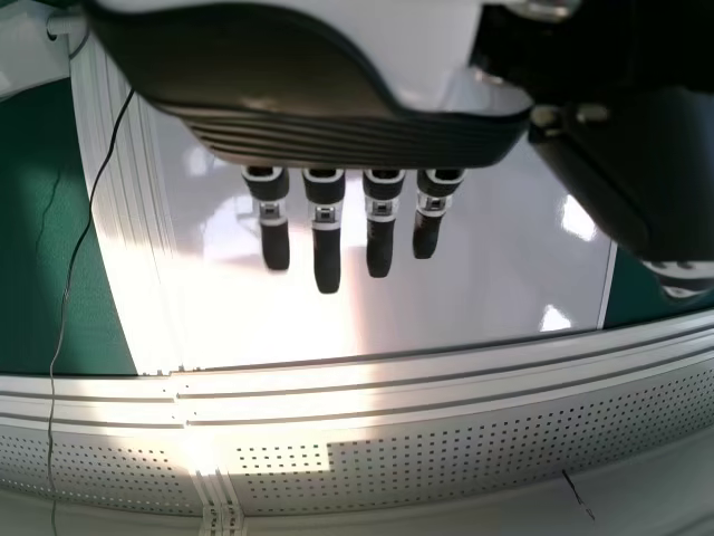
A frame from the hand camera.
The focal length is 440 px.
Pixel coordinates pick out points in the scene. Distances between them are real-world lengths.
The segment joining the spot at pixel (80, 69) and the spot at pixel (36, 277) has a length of 12 inches.
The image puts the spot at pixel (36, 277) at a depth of 20 inches.
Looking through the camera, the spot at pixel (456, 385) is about 23 inches away.
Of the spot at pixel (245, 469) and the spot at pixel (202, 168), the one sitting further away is the spot at pixel (245, 469).
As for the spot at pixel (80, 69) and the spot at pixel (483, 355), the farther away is the spot at pixel (483, 355).
